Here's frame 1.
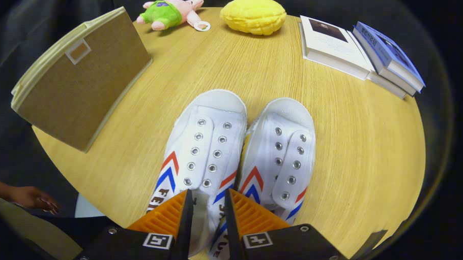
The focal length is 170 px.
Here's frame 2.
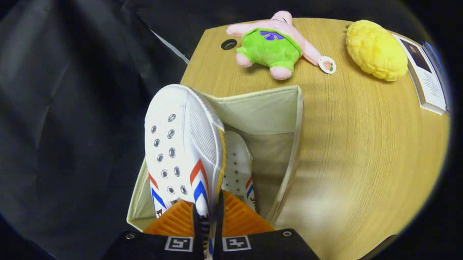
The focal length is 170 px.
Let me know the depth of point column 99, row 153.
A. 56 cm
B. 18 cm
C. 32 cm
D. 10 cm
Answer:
A.
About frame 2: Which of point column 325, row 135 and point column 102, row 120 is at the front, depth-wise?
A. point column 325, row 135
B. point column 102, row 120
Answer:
A.
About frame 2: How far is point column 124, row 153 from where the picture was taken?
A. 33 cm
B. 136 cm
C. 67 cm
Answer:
C.
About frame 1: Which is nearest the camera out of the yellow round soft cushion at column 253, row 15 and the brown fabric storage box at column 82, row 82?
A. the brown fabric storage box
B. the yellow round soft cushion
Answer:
A.
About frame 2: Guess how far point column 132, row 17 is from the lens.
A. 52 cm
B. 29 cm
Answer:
A.
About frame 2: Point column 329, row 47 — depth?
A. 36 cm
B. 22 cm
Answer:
A.
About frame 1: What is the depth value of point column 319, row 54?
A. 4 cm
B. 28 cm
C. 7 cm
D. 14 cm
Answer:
B.
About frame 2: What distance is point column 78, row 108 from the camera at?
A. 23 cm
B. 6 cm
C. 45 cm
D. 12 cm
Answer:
C.
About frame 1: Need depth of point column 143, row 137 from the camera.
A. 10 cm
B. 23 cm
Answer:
B.
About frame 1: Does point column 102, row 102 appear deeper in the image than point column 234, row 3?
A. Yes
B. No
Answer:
B.
